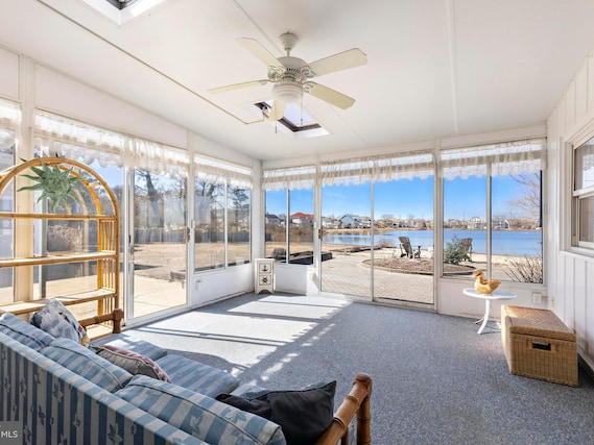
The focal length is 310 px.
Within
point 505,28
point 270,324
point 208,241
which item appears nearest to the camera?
point 505,28

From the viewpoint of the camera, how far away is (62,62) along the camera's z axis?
110 inches

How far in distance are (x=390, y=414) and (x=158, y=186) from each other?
3.66 m

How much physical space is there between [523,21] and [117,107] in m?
3.90

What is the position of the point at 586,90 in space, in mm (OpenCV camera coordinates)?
(2409, -1108, 2683)

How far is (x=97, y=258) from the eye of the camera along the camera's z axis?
304 cm

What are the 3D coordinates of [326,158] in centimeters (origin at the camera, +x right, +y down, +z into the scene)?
(50, -113, 548)

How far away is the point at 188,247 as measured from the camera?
4.51 meters

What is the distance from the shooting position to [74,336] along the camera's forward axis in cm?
175

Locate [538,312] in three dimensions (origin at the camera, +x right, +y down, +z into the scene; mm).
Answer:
(2418, 904, 3209)

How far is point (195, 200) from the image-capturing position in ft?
15.4

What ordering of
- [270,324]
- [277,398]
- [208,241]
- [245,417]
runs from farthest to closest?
[208,241]
[270,324]
[277,398]
[245,417]

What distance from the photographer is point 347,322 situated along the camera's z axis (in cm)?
405

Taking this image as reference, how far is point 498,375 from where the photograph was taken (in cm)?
269

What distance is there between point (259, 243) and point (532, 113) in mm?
4568

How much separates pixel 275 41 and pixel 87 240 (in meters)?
2.91

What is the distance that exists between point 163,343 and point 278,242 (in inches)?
122

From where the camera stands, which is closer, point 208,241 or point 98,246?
point 98,246

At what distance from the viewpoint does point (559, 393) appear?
7.97 ft

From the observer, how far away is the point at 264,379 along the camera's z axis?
250 centimetres

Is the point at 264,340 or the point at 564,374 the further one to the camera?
the point at 264,340

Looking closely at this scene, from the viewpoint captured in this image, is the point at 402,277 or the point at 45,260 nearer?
the point at 45,260

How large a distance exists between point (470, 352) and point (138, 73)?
14.1 ft
